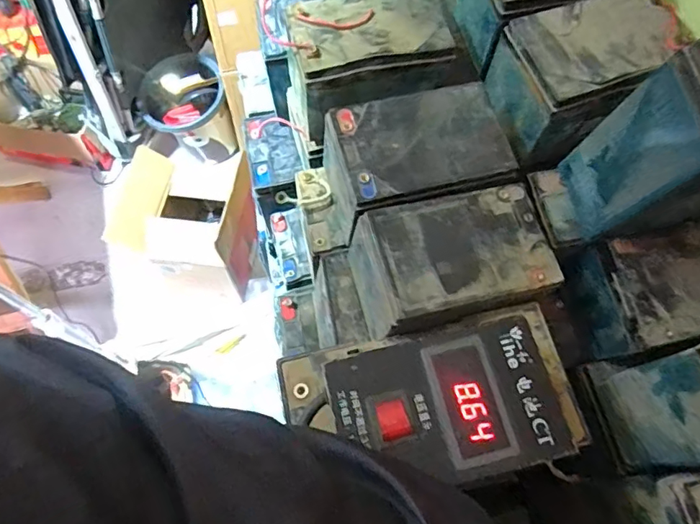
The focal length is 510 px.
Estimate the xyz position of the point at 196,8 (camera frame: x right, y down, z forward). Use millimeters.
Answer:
(-498, -827, 1666)

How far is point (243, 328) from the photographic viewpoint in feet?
4.747

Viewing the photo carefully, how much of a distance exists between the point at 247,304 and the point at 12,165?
875 mm

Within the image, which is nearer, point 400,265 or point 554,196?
point 400,265

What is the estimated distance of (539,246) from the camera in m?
0.431

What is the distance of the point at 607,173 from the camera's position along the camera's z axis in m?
0.398

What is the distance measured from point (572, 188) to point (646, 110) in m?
0.107

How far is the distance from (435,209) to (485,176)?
0.056 m

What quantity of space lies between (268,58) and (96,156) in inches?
48.64

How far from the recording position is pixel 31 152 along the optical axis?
1581 millimetres

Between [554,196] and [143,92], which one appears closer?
[554,196]

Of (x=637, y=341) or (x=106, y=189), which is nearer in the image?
(x=637, y=341)

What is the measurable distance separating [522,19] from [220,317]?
116.7 centimetres

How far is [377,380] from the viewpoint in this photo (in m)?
0.338

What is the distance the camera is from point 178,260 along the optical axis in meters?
1.261

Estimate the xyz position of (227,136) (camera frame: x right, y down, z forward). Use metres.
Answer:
(-0.381, -0.390, 1.588)

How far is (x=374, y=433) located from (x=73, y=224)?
151.5 centimetres

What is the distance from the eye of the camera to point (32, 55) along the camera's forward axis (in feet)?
5.194

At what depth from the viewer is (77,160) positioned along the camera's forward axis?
1.606 meters

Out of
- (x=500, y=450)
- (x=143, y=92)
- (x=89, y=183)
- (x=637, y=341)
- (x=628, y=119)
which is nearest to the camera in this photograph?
(x=500, y=450)

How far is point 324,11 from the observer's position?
0.502m

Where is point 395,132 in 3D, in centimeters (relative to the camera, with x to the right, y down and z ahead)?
(4.0, -11.3, 44.5)

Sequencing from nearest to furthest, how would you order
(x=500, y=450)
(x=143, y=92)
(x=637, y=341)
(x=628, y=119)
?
1. (x=500, y=450)
2. (x=628, y=119)
3. (x=637, y=341)
4. (x=143, y=92)
